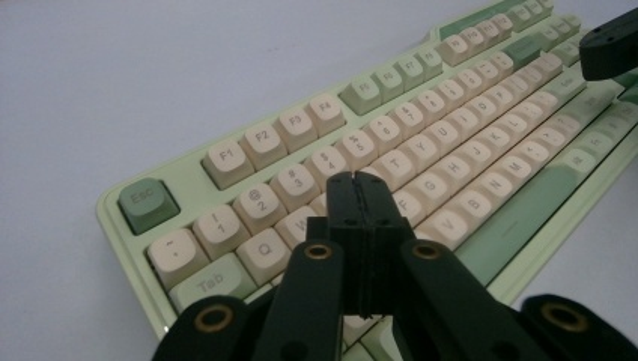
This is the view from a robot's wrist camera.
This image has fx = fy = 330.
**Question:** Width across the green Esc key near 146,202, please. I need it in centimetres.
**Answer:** 1.9 cm

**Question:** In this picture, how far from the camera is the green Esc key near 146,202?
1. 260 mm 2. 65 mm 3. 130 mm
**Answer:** 3

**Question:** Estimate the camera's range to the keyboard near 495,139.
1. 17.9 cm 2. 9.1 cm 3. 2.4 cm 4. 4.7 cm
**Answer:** 1

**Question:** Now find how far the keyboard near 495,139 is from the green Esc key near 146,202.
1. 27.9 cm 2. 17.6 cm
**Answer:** 2

